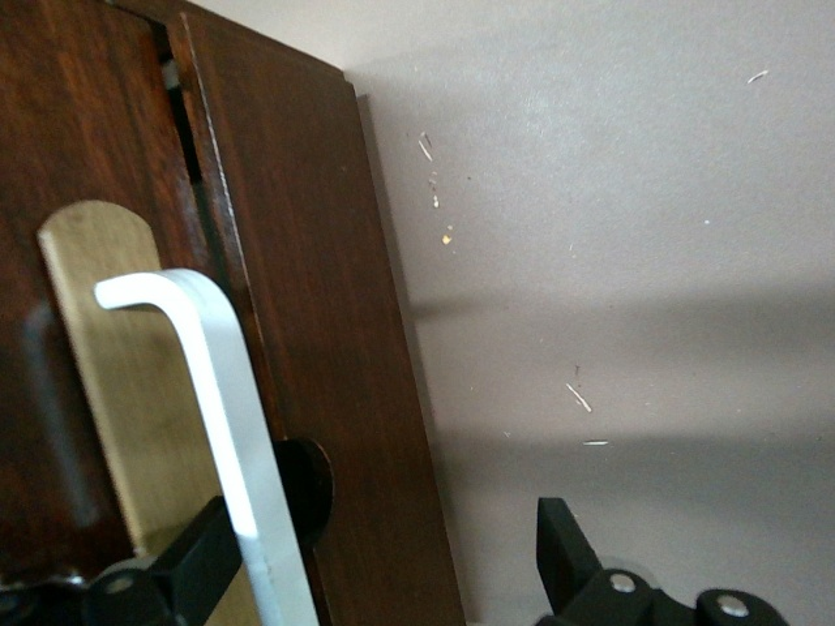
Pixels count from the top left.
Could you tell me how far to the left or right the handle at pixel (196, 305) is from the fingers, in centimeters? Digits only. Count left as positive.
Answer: 4.4
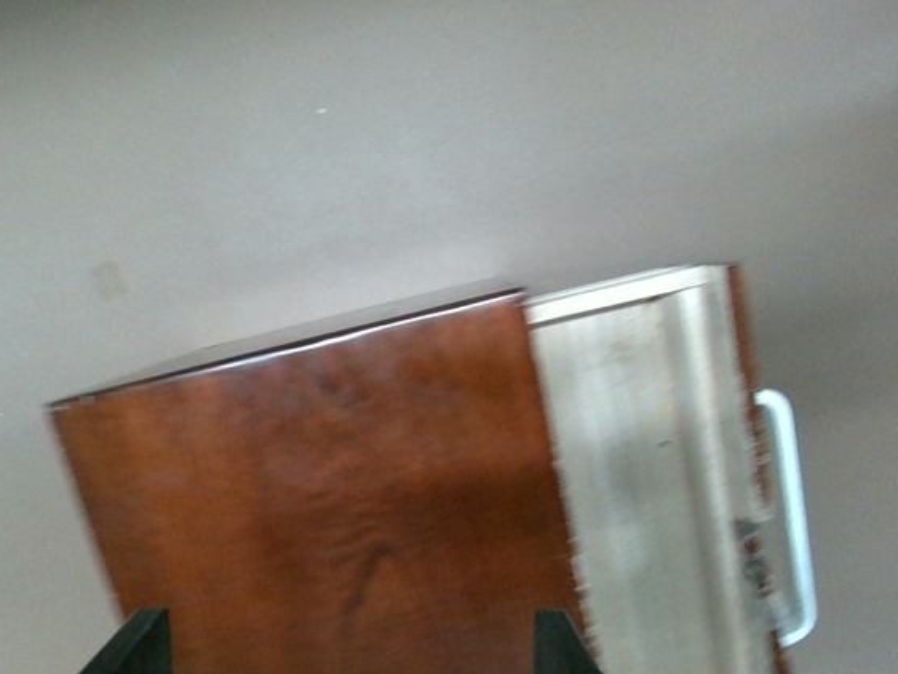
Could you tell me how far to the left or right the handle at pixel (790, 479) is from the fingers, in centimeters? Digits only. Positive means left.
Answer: -25.7
